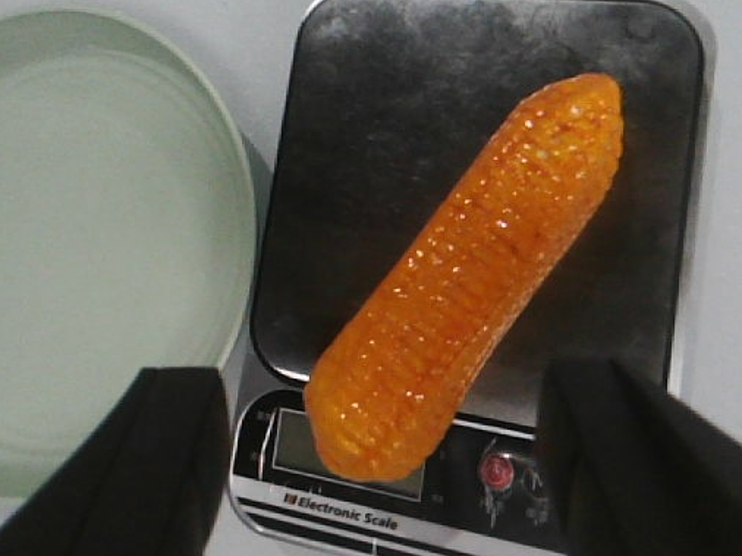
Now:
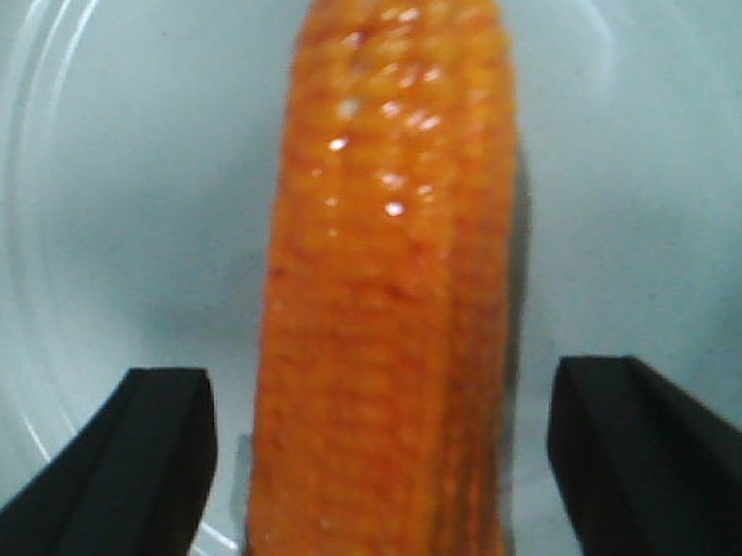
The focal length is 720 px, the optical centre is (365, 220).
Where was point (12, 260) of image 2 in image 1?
out of view
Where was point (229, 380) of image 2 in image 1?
out of view
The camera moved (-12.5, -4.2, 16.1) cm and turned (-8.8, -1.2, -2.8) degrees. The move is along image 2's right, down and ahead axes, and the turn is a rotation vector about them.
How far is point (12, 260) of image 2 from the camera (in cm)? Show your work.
In image 1: out of view, so can't triangulate
Depth by eye ≈ 16.3 cm
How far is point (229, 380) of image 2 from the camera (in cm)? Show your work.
In image 1: out of view, so can't triangulate
Depth by eye ≈ 15.7 cm
